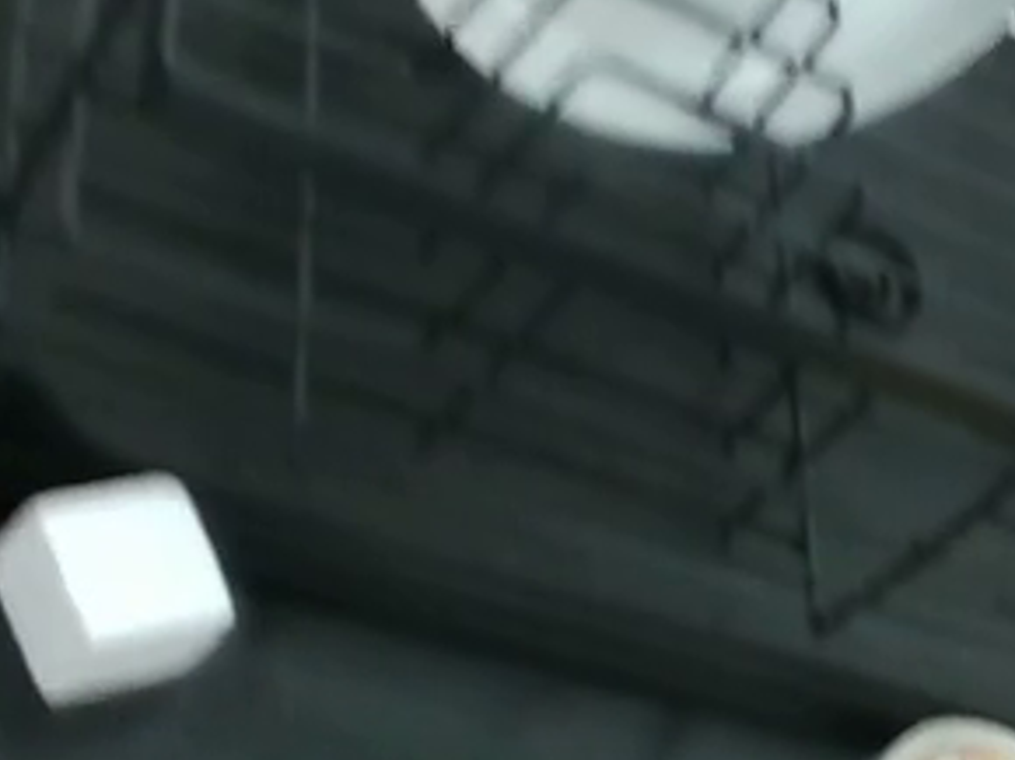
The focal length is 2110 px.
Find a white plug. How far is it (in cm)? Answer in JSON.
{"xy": [117, 590], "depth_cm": 44.1}
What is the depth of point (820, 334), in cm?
44.3
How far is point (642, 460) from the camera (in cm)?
57.1
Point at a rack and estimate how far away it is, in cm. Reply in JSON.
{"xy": [502, 411], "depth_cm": 54.9}
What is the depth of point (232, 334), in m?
0.509
